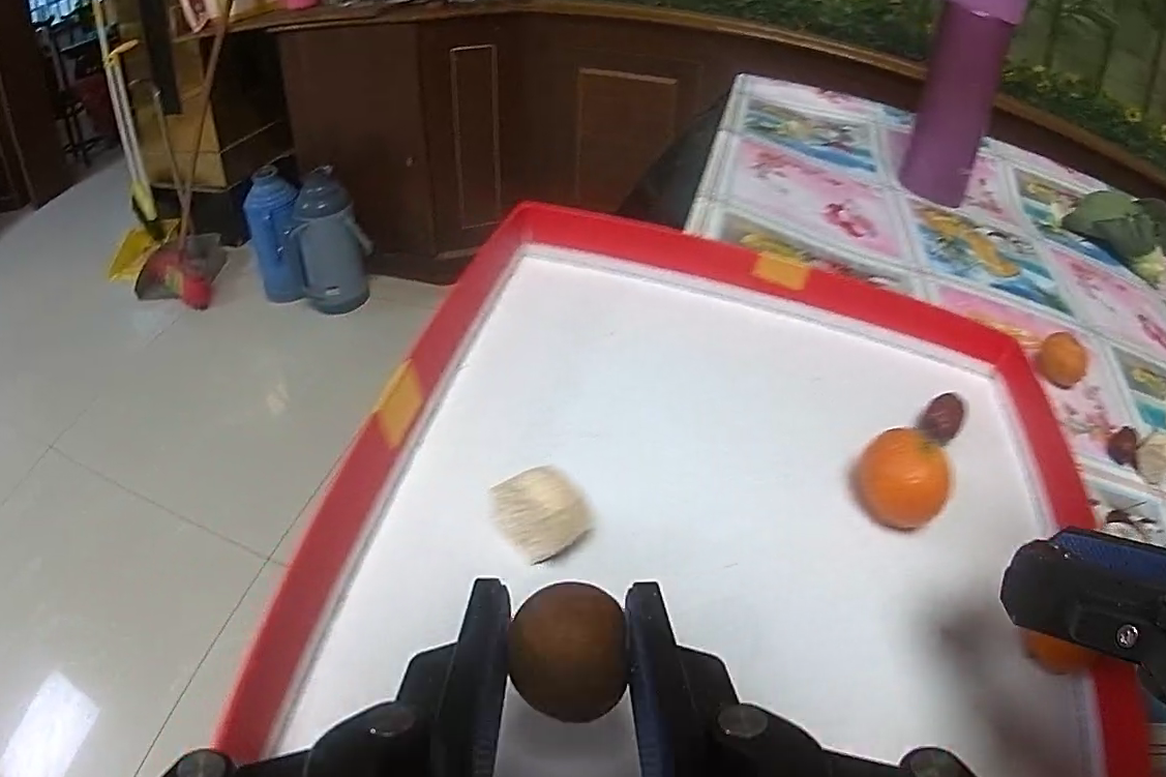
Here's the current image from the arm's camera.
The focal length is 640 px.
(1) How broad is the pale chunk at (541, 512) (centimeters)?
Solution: 2.7 cm
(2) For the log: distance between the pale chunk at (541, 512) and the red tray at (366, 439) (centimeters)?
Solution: 5.6 cm
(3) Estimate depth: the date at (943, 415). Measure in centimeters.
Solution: 23.1 cm
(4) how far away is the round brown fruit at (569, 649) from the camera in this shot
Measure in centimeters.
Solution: 10.5 cm
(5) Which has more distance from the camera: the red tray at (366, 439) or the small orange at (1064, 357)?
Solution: the small orange
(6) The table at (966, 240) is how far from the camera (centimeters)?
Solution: 40.5 cm
